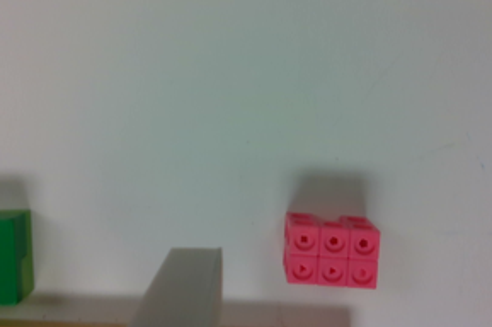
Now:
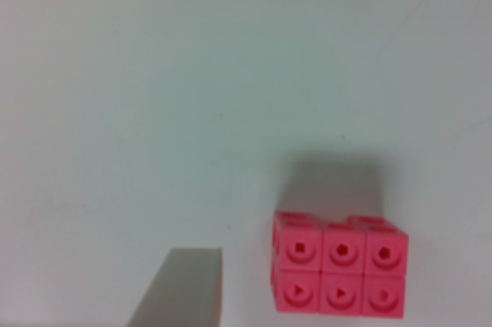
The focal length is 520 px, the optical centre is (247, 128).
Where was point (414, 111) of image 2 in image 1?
[389, 140]
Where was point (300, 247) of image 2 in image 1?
[304, 239]
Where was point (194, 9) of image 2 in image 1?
[229, 66]
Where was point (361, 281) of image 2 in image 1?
[347, 263]
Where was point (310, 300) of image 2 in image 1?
[311, 275]
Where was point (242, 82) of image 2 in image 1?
[263, 118]
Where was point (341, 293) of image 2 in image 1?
[332, 271]
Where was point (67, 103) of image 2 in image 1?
[137, 133]
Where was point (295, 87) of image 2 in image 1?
[301, 122]
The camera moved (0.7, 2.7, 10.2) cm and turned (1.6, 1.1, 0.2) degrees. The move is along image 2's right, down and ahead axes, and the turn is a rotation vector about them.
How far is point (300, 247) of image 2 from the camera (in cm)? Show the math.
In image 1: (304, 239)
Lens distortion: small
Corrected for the turn = (304, 239) rotated by (-1.6, -1.1, -0.2) degrees = (295, 254)
Shift in y = 254 - 247 = 7 px, too small to triangulate
Depth ≈ 24.0 cm
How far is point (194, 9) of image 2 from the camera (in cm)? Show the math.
In image 1: (229, 66)
Lens distortion: small
Corrected for the turn = (229, 66) rotated by (-1.6, -1.1, -0.2) degrees = (219, 81)
Shift in y = 81 - 9 = 72 px
Pixels from centre = 81 - 128 = -47 px
Depth = (focal length × move down - pixels from centre × move ahead) / shift = (520 × 2.7 - (-47) × 10.2) / 72 = (1404 - (-479.4)) / 72 = 1883.4 / 72 = 26.2 cm
